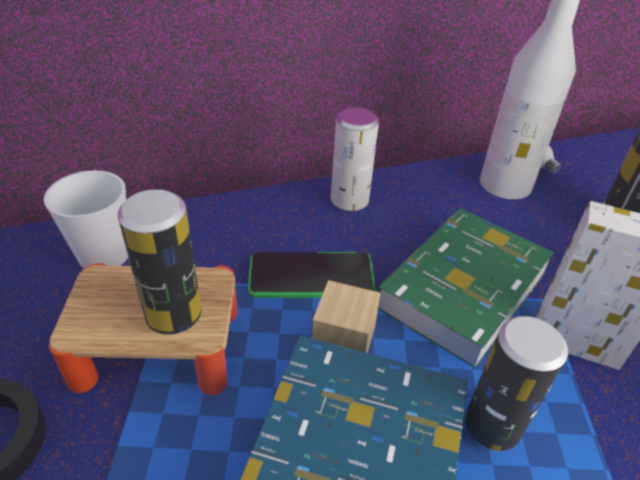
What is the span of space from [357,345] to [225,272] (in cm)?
15.6

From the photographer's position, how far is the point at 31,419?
487 millimetres

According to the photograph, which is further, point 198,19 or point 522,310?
point 198,19

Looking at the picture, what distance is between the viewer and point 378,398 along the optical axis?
0.474 m

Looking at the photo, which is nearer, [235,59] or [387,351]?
[387,351]

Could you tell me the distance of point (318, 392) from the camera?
476mm

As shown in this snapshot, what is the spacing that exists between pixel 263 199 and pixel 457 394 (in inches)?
15.83

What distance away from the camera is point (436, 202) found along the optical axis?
78.3 cm

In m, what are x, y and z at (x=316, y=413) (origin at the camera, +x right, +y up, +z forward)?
(-0.003, -0.145, 0.461)

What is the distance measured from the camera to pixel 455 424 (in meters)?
0.459

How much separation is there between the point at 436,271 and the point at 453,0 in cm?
47.9

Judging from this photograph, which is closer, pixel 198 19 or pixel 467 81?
pixel 198 19

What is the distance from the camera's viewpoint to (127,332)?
51.3 cm

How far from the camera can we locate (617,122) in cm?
116.3

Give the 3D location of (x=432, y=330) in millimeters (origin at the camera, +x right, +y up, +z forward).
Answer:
(120, -96, 588)

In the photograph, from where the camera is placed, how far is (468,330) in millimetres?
564

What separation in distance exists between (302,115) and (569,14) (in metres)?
0.422
